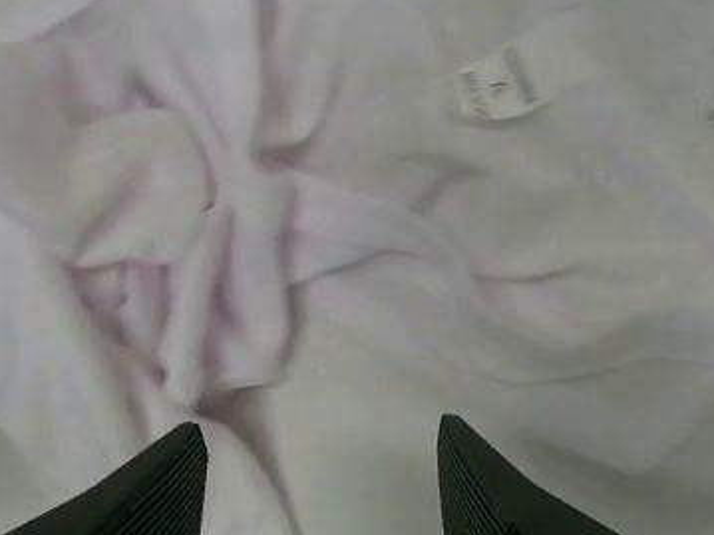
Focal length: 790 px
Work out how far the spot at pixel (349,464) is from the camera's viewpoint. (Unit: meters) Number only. 0.223
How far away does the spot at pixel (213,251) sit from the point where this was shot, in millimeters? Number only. 252
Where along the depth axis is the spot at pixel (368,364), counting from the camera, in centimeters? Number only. 21.8
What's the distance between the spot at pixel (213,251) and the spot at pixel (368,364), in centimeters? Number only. 6.8
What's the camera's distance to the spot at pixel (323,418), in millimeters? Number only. 228
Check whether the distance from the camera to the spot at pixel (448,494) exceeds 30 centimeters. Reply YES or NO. NO.
